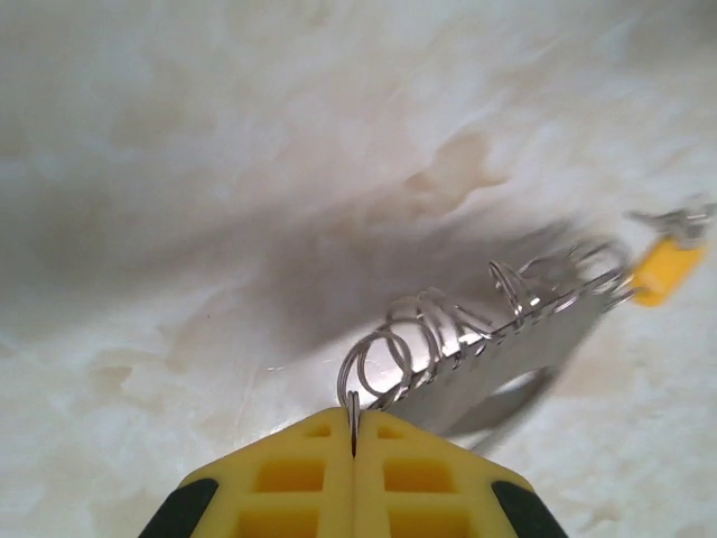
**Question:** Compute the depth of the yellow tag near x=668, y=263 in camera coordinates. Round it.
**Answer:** 21 cm

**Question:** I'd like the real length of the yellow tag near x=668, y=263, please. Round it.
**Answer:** 3 cm

